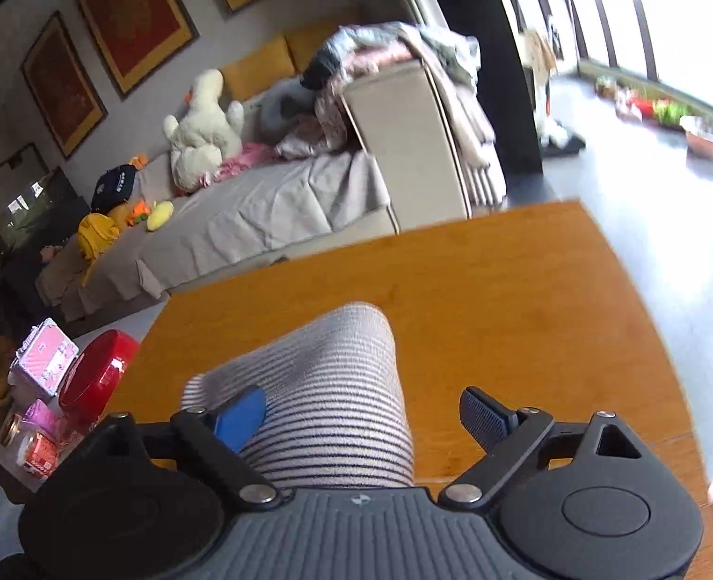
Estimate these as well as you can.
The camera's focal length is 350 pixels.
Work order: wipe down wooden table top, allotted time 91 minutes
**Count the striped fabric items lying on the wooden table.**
There is one striped fabric item on the table.

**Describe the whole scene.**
A black gripper reaches over a brown wooden table, with a striped fabric item between its jaws. Behind the table is a light grey sofa with plush toys and a pile of clothes on it, and framed pictures hang on the wall above. Bright light comes in from the right, where the grey floor is visible.

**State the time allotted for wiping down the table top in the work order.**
The work order allots 91 minutes.

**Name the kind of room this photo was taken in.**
A living room

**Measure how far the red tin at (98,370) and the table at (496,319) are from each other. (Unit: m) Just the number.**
0.701

